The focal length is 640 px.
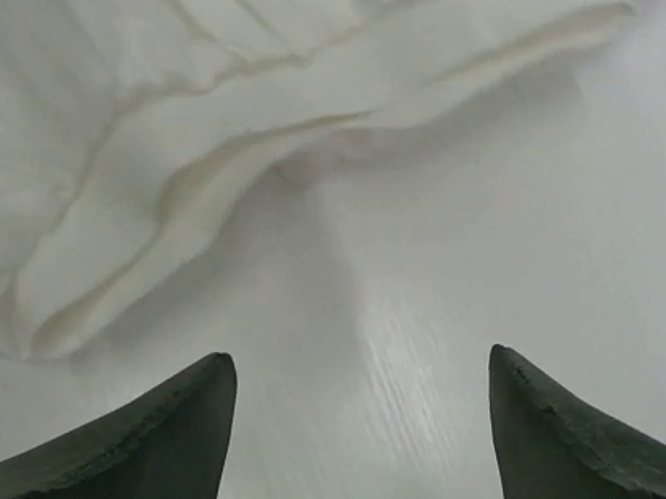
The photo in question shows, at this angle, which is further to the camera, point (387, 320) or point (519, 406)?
point (387, 320)

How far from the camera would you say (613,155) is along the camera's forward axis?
286 millimetres

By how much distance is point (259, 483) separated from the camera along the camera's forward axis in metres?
0.27

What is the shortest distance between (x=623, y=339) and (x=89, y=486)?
0.866ft

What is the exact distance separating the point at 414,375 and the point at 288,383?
0.181 feet

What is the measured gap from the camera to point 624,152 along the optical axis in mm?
286

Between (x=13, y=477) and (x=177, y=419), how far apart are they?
0.03 meters

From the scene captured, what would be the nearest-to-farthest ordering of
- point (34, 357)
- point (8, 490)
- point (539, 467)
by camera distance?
point (8, 490) < point (539, 467) < point (34, 357)

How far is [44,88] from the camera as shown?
271mm

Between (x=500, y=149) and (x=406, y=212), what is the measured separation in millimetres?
51

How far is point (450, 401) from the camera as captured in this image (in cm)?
27.9

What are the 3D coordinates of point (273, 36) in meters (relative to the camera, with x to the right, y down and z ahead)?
(-0.024, -0.090, 0.277)

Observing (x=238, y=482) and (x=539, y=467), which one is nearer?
(x=539, y=467)

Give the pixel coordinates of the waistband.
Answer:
(269, 133)

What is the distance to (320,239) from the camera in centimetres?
27.7

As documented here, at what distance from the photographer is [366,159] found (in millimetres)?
279

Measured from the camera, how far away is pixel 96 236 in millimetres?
271

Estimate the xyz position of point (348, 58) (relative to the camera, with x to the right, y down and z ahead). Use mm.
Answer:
(7, -82, 279)
